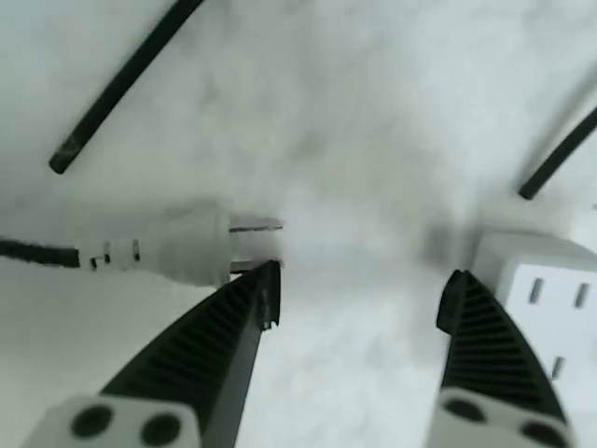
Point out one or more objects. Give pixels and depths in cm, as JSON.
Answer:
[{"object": "white outlet socket block", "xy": [546, 294], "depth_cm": 11.0}, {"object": "white two-prong plug", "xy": [182, 250], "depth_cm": 12.7}]

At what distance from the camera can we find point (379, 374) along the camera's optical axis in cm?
14.1

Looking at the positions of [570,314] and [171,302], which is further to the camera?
[171,302]

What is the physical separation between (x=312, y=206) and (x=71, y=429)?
80 millimetres

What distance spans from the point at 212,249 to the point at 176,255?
11 millimetres

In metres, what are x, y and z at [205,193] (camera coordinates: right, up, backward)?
(-0.026, 0.008, -0.126)

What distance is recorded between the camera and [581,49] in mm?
114

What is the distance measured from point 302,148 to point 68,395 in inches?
4.54

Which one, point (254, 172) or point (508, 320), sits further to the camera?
point (254, 172)

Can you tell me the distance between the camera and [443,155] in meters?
0.122

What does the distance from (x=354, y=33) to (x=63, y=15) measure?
0.078m

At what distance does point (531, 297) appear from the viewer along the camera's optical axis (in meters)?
0.110

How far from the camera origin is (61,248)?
13.0 cm

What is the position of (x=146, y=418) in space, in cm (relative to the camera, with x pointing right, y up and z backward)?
(-2.6, -3.5, -7.4)

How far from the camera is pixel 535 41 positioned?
11.3cm

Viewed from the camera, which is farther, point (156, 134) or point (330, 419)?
point (330, 419)

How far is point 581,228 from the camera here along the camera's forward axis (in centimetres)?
12.7

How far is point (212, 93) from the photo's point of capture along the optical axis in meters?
0.118
